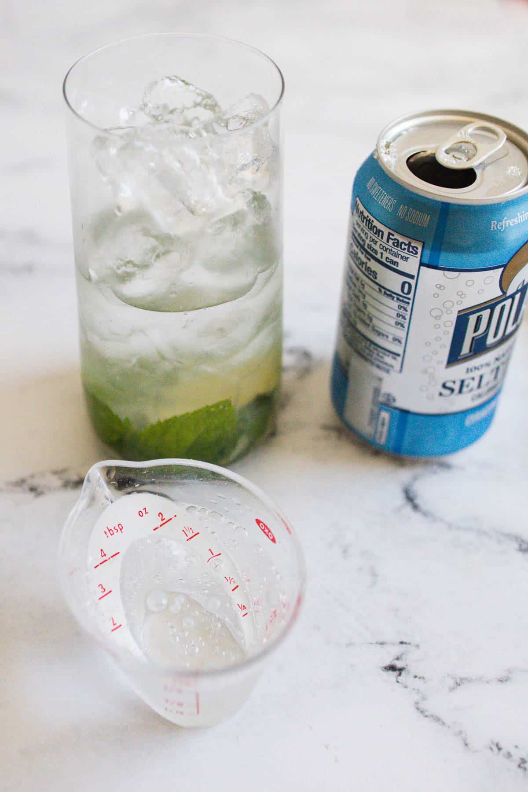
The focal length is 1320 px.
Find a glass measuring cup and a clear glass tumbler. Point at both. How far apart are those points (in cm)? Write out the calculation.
Glass measuring cup: at (181, 581), depth ≈ 42.5 cm
Clear glass tumbler: at (178, 242), depth ≈ 41.0 cm
Offset across the image ≈ 10.7 cm
Depth offset = 42.5 − 41.0 = 1.5 cm
Total distance = √(offset across the image² + depth offset²) = √(10.7² + 1.5²) = 10.8 cm
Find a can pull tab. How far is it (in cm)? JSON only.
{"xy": [470, 146], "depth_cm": 43.1}
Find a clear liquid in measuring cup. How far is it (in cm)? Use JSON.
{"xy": [179, 606], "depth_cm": 41.8}
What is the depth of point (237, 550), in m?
0.425
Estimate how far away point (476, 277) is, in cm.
41.8
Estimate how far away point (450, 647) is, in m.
0.427
